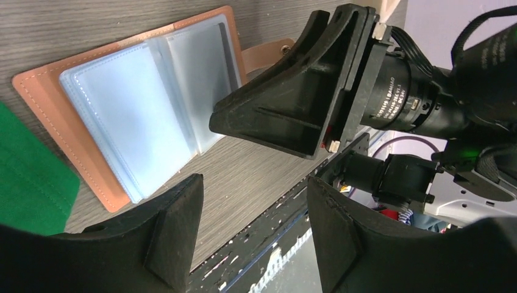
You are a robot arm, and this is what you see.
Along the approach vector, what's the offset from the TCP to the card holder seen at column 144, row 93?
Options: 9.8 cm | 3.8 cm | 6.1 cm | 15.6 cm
6.1 cm
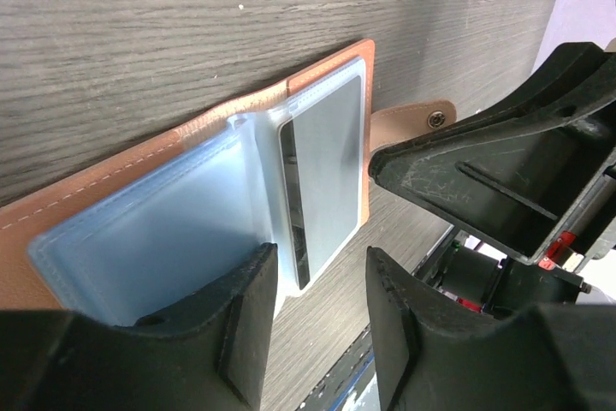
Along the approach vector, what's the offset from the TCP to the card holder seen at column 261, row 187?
0.6 cm
